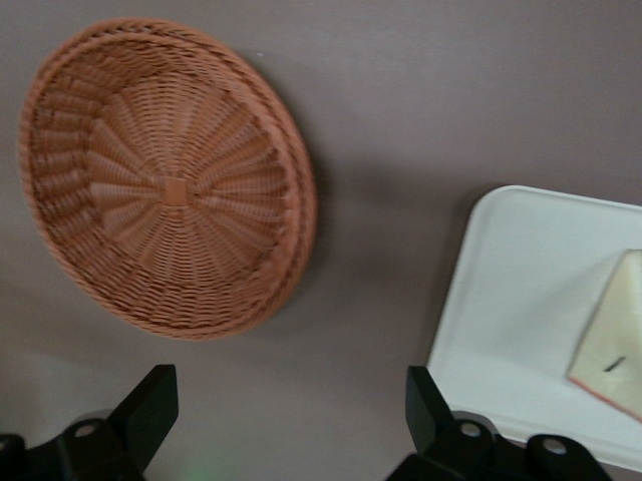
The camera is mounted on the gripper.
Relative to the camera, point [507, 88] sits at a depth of 12.5in.
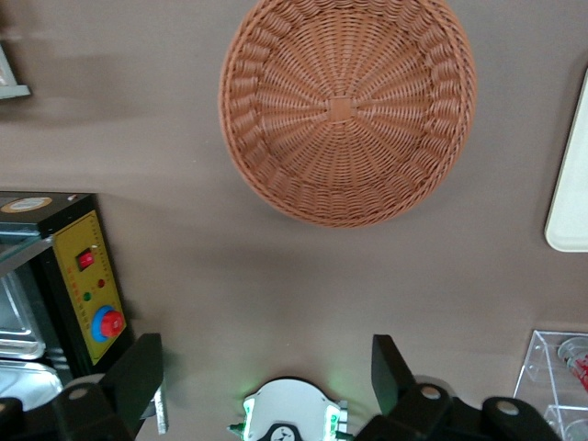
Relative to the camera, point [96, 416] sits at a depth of 3.6in.
